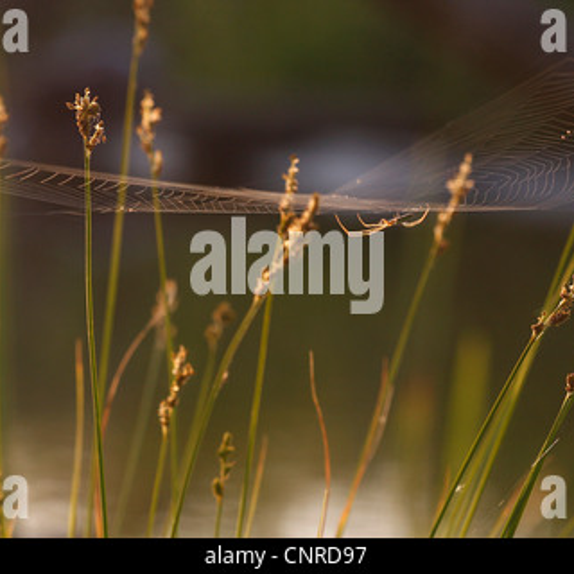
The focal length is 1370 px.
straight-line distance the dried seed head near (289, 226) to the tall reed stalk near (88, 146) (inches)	2.7
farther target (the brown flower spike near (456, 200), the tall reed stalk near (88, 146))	brown flower spike
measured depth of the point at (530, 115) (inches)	28.5
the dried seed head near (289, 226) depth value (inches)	17.1
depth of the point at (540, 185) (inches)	28.0
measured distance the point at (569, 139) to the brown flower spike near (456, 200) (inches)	8.7
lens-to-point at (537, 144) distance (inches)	27.5
